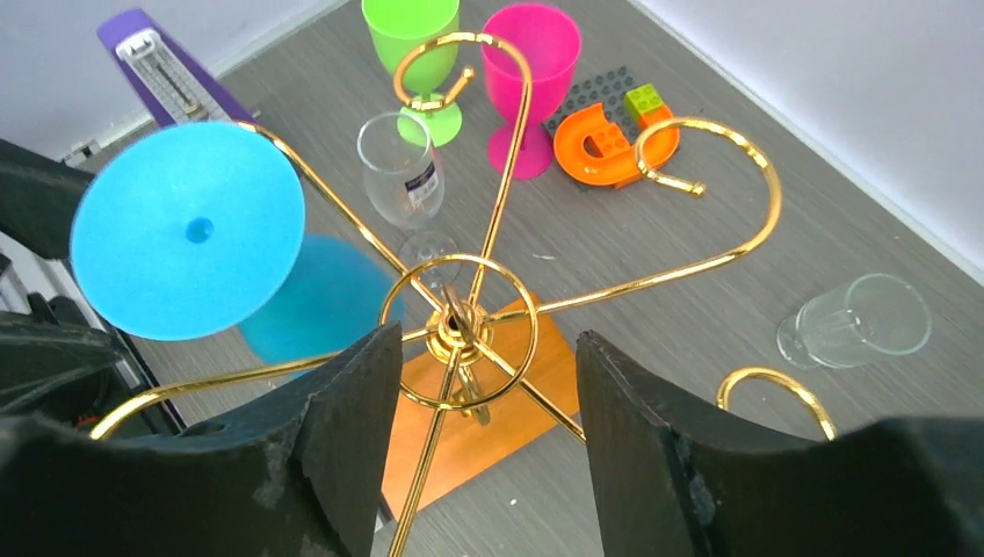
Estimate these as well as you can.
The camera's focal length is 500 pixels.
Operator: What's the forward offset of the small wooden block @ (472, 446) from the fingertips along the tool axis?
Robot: 0.089 meters.
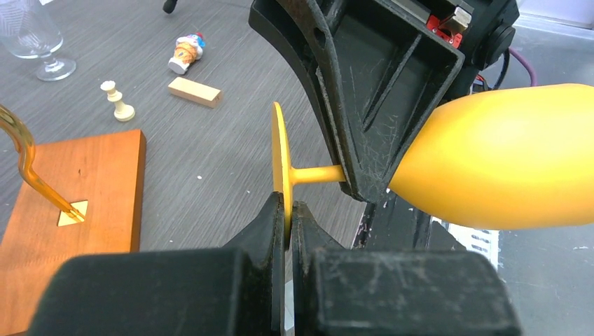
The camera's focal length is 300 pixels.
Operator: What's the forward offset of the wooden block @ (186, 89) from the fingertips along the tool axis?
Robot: 0.281 meters.
